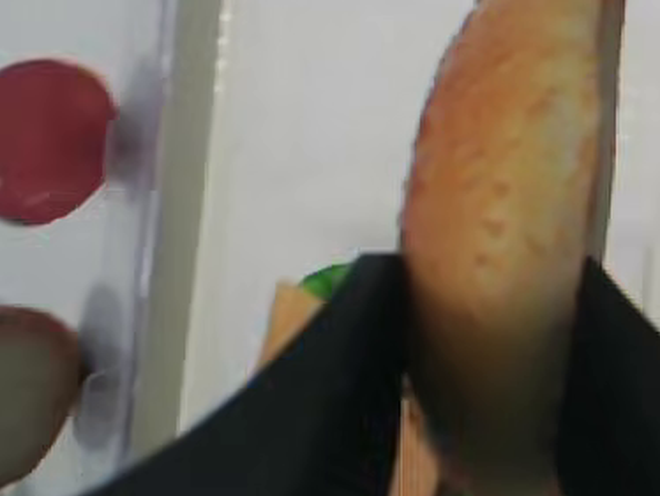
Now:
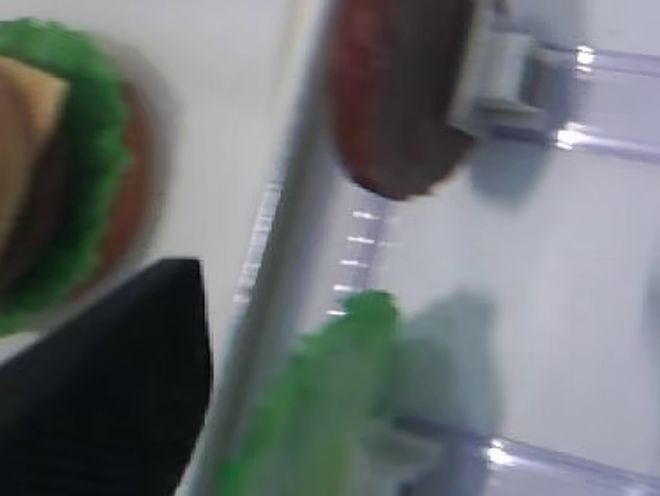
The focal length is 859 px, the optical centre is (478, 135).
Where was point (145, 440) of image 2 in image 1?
on the gripper
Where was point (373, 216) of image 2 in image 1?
out of view
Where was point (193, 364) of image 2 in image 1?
on the gripper
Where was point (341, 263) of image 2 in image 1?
out of view
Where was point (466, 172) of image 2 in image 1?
out of view
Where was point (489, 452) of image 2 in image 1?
out of view
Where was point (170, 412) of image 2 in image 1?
on the gripper
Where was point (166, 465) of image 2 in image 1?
on the gripper
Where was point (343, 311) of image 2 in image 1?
out of view
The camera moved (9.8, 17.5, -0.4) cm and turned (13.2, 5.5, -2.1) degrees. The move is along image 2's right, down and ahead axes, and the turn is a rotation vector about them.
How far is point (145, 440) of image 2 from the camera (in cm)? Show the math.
Same point in image 1: it moves with the camera, so can't triangulate
Estimated depth ≈ 10.2 cm
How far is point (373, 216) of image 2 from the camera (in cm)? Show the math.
Same point in image 1: out of view, so can't triangulate
Estimated depth ≈ 29.5 cm
